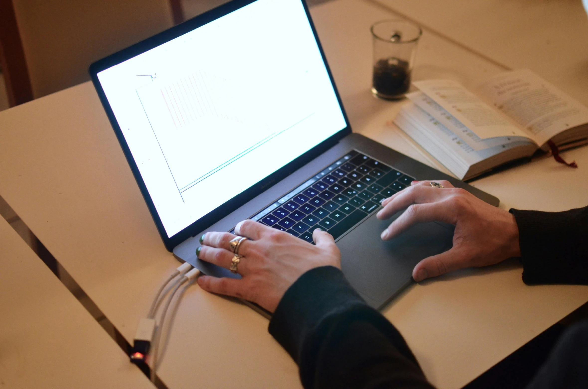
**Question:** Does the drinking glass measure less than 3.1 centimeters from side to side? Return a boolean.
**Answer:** false

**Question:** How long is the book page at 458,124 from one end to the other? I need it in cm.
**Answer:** 17.1 centimeters

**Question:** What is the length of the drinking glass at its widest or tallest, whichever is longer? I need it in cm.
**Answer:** 12.1 centimeters

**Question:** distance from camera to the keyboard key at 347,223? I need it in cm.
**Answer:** 71.1 centimeters

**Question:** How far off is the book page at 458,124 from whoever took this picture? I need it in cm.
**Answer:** 82.5 centimeters

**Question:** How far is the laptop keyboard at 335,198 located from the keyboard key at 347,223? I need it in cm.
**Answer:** 4.2 centimeters

